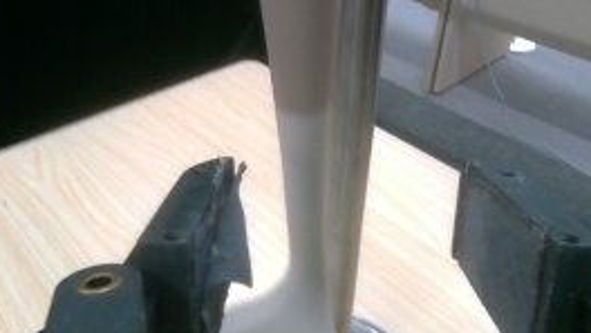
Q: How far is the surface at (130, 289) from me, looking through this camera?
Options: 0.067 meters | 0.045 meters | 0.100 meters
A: 0.067 meters
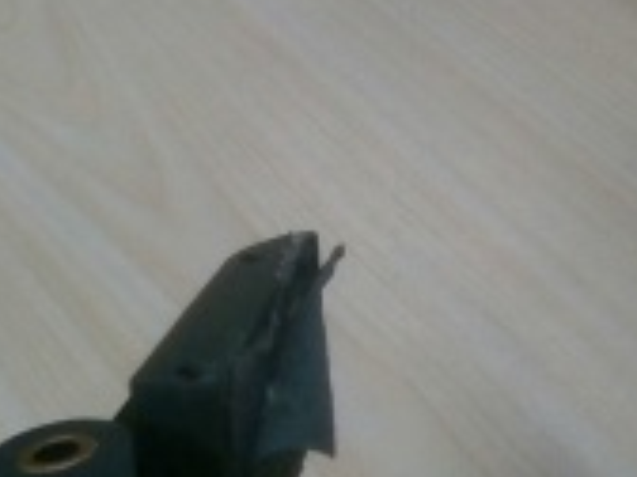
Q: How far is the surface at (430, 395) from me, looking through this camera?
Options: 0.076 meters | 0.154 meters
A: 0.154 meters
